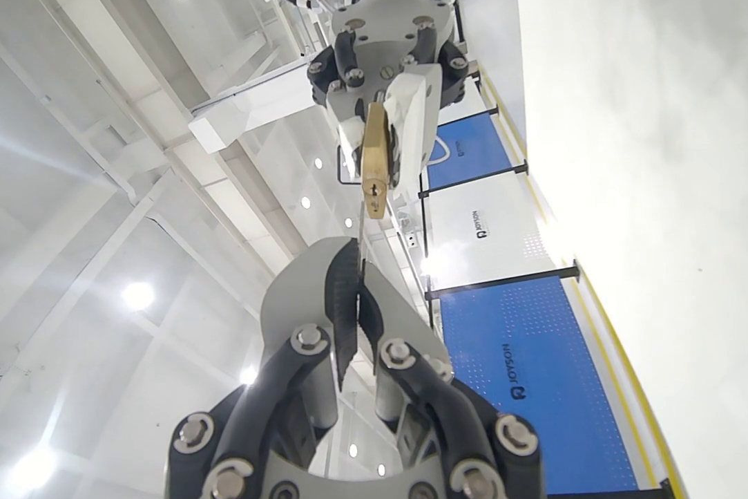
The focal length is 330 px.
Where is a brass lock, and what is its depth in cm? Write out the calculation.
Pixel: (374, 159)
Edges: (375, 102), (375, 219)
Size in pixels = 219 - 102 = 117 px
Real size ≈ 5.2 cm
Distance = focal length × real size / size in pixels = 330 × 5.2 / 117 = 14.7 cm
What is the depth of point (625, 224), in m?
0.34
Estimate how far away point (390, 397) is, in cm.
8.6
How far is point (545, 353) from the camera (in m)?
2.12
